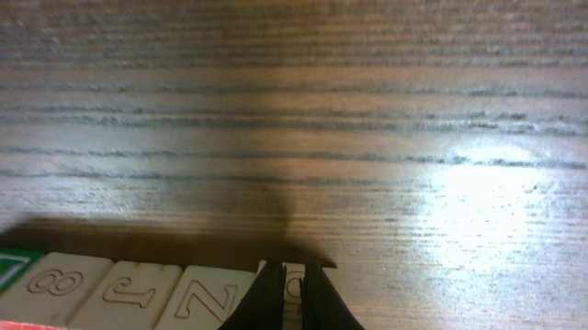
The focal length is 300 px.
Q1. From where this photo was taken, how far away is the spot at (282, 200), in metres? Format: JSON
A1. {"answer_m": 0.101}

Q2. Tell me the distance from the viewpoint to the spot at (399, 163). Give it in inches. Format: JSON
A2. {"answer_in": 3.5}

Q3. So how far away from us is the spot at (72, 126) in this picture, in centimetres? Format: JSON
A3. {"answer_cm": 9.5}

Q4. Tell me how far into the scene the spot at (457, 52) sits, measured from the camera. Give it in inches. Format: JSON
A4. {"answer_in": 2.9}

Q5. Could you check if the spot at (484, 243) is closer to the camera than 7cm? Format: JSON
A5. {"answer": false}

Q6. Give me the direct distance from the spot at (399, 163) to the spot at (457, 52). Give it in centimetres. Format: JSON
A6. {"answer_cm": 3.3}

